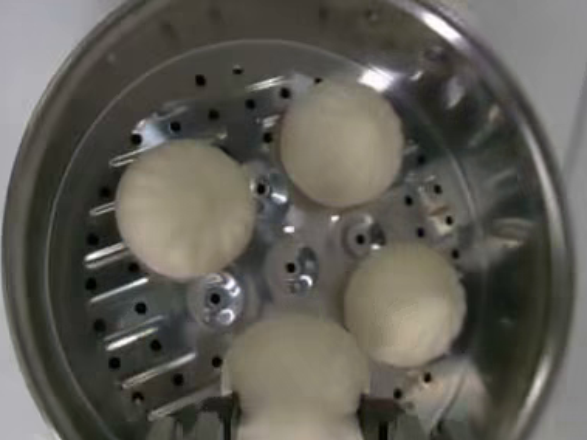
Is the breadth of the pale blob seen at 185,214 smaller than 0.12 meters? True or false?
true

